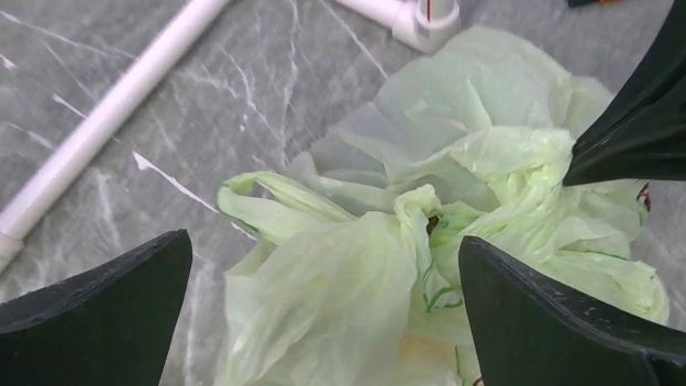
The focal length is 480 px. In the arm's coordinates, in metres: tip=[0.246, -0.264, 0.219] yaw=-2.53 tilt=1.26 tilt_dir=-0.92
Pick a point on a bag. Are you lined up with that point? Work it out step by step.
Bag: at (362, 296)
Going straight down, the gripper lands at: (342, 272)
Offset right in the picture: about 0.007 m
Offset up in the picture: about -0.009 m
Picture right, in the arm's axes = (cos(yaw), sin(yaw)) = (cos(-2.53), sin(-2.53)) = (-0.819, -0.574)
Picture up, in the arm's axes = (-sin(yaw), cos(yaw)) = (0.574, -0.819)
Move = offset right * picture right + offset up * picture up = 0.007 * (-0.819, -0.574) + (-0.009) * (0.574, -0.819) = (-0.011, 0.003) m
Target = tip + move = (0.246, -0.264) + (-0.011, 0.003) = (0.235, -0.261) m
Distance to move = sqrt((-0.011)^2 + 0.003^2) = 0.011 m
Lined up (within 0.02 m)? 0.011 < 0.02, so yes
